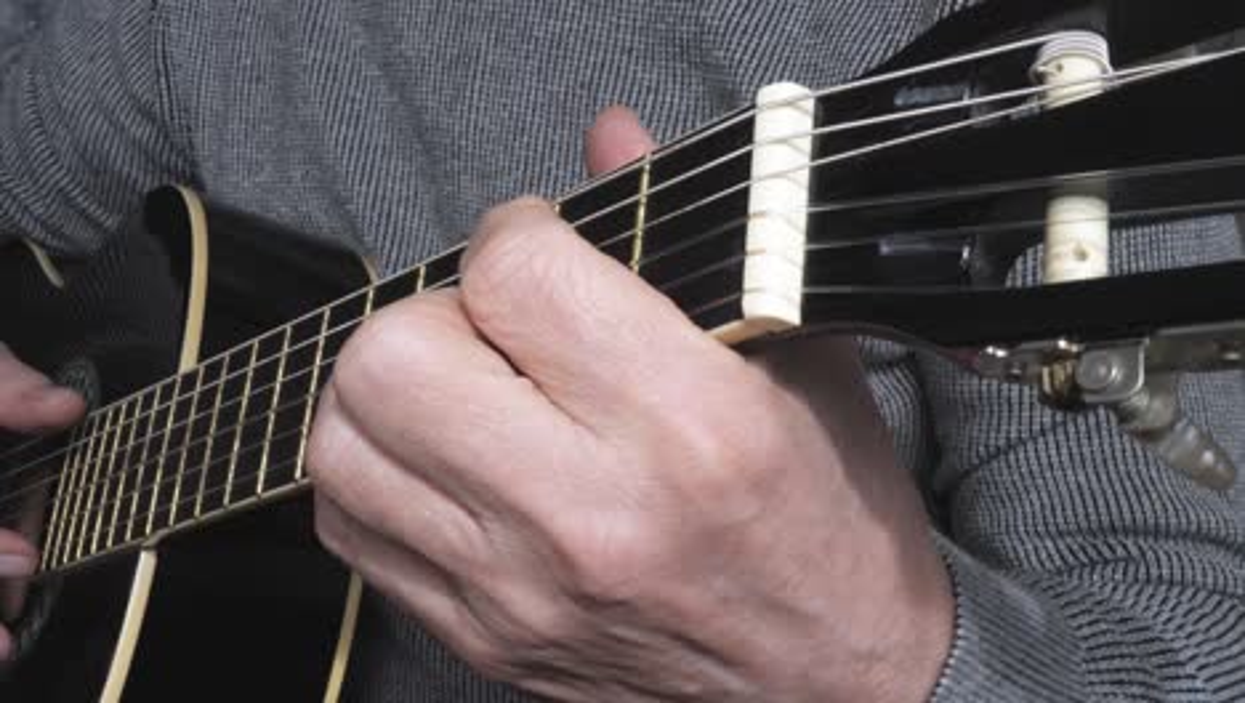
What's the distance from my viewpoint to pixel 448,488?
543 mm

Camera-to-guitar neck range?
672 mm

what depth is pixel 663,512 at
515 mm

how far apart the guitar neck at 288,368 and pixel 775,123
207 mm

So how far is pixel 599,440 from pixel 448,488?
46 mm

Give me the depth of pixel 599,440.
517 mm

